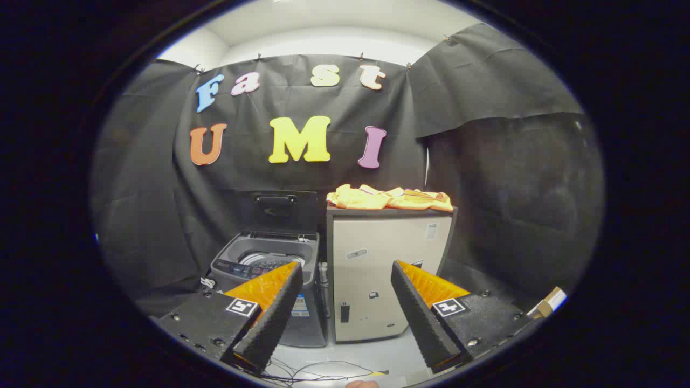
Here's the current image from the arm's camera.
Which lies at the greater depth: the washing machine located at (268, 265) or the beige cabinet located at (385, 269)?
washing machine
Tell me the distance from the viewpoint to pixel (360, 174). Measure in inches. No need to be exact.
41
What distance separates pixel (332, 314) from the camera, in inches? No need to be exact.
20
How far does pixel (449, 140) sit from the washing machine located at (268, 265), in inches? No need to be exact.
44
